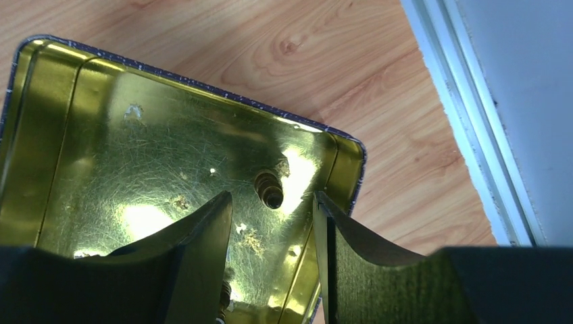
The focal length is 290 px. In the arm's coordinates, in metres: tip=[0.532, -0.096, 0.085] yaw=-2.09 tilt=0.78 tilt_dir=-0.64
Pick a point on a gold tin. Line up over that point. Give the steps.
Gold tin: at (130, 140)
Where the gripper would land: (270, 193)
Error right in the image ≈ -0.087 m
Error up in the image ≈ 0.029 m
Image right, in the arm's axes = (cos(yaw), sin(yaw)) = (cos(-2.09), sin(-2.09)) = (-0.496, -0.868)
Image up, in the arm's axes = (-sin(yaw), cos(yaw)) = (0.868, -0.496)
Move = error right * image right + error up * image up = -0.087 * (-0.496, -0.868) + 0.029 * (0.868, -0.496) = (0.068, 0.061) m
Goal = tip + move = (0.532, -0.096) + (0.068, 0.061) = (0.600, -0.035) m
Length of the move = sqrt(0.068^2 + 0.061^2) = 0.091 m
Lined up before moving (within 0.02 m)? 0.091 >= 0.02, so no
